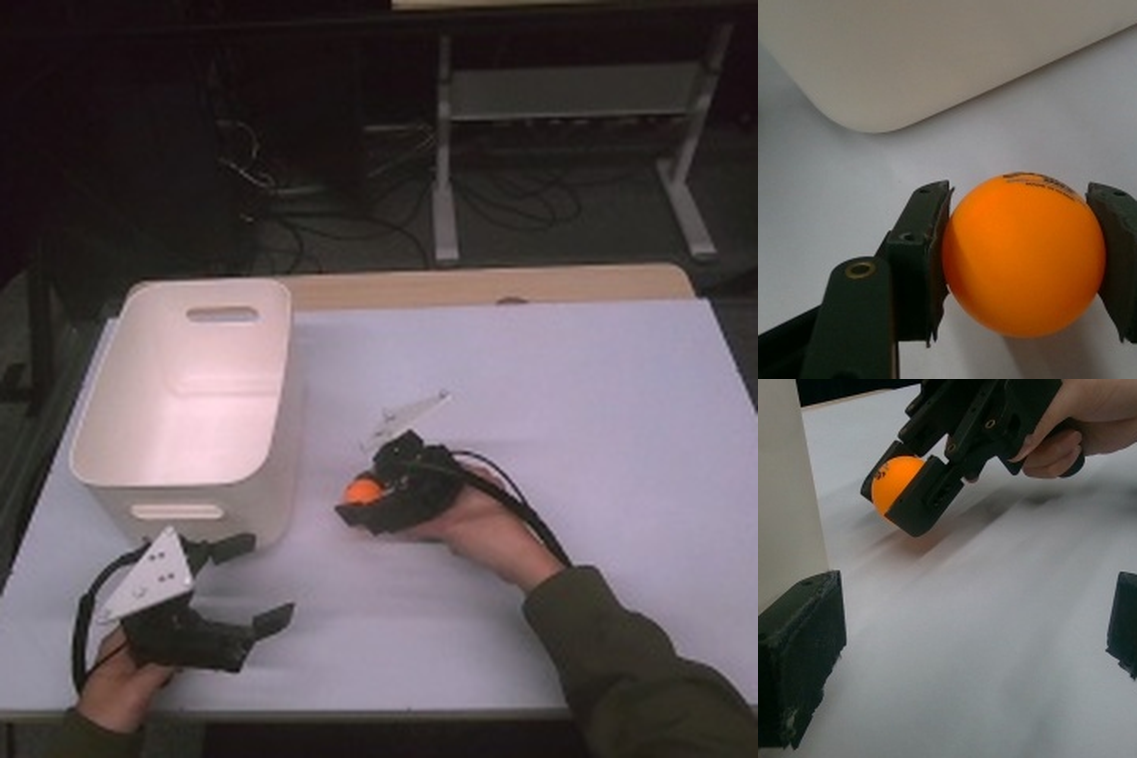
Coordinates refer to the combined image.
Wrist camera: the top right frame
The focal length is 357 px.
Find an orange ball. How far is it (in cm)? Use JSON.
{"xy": [1024, 254], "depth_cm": 6.5}
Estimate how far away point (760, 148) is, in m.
0.176
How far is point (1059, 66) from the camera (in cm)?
17.2
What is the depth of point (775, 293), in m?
0.137
